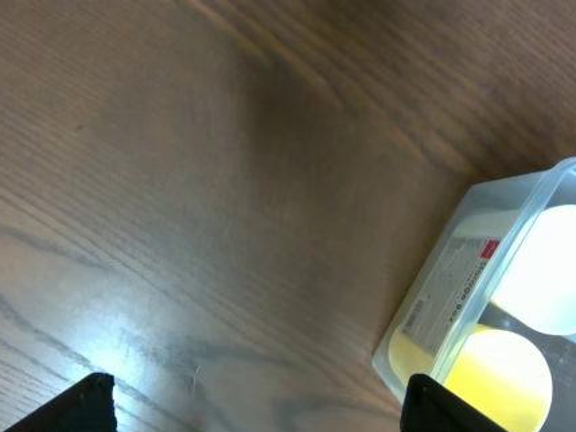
What is the separation between the fingertips and the container located at column 444, row 303? Report lengths in cm. Number only. Answer: 21.2
